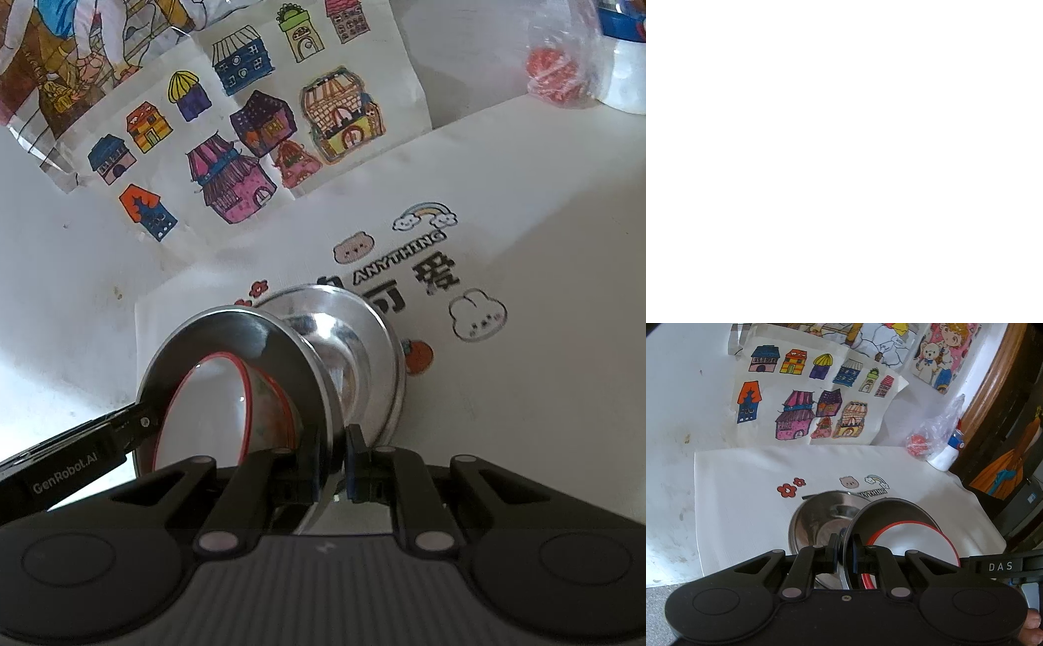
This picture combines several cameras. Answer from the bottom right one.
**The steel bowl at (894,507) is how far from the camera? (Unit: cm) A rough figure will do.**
18

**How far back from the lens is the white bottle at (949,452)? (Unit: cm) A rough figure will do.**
54

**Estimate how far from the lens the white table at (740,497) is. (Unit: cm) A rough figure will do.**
24

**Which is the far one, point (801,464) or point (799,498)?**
point (801,464)

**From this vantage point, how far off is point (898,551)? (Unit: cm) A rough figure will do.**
16

